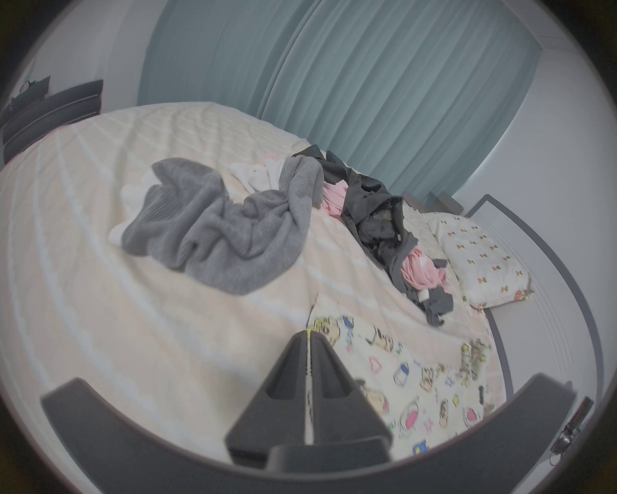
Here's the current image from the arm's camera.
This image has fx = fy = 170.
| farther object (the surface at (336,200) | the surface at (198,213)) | the surface at (336,200) |
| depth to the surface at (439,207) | 105.8 centimeters |
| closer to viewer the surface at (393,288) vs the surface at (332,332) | the surface at (332,332) |
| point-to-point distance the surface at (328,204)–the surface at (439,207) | 120.9 centimeters |
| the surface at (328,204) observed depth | 36.9 centimeters |
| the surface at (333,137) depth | 106.9 centimeters |
